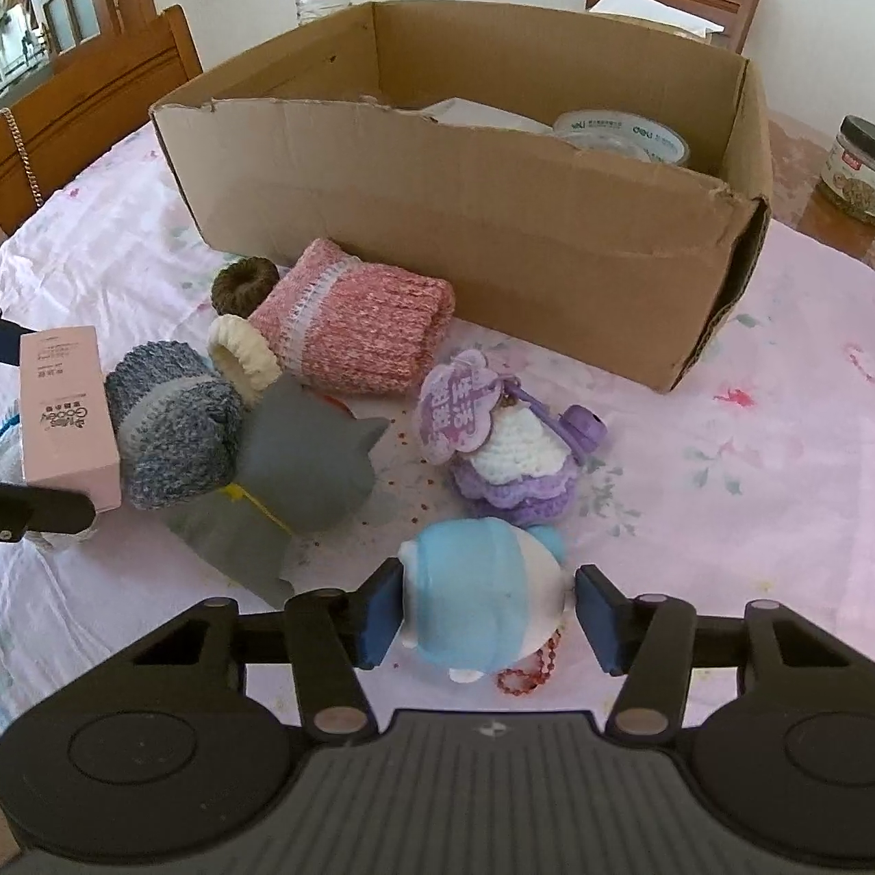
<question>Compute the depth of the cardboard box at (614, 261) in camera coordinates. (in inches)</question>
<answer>Depth: 6.5 in.</answer>
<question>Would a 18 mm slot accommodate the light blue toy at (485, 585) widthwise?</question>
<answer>no</answer>
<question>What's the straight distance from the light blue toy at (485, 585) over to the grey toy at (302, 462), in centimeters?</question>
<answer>Around 7.1 cm.</answer>
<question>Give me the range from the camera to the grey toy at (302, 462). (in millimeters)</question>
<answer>Close to 150 mm.</answer>
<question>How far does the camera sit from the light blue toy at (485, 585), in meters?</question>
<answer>Roughly 0.119 m.</answer>
